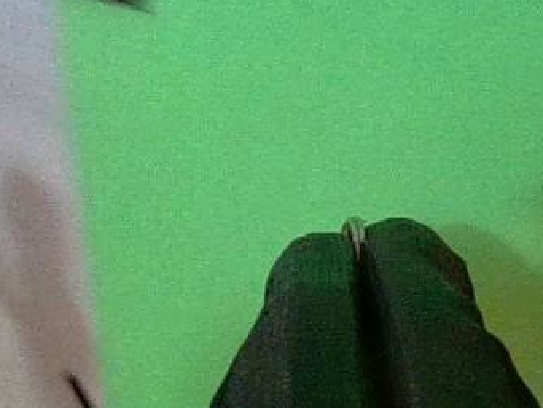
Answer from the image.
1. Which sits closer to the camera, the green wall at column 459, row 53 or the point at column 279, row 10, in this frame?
the green wall at column 459, row 53
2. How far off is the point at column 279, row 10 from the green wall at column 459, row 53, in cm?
4.5 centimetres
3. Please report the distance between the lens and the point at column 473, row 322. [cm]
7.2 centimetres
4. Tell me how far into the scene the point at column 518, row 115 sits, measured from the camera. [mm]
105 millimetres
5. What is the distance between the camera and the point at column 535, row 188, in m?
0.106 metres
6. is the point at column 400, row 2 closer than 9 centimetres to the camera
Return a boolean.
false
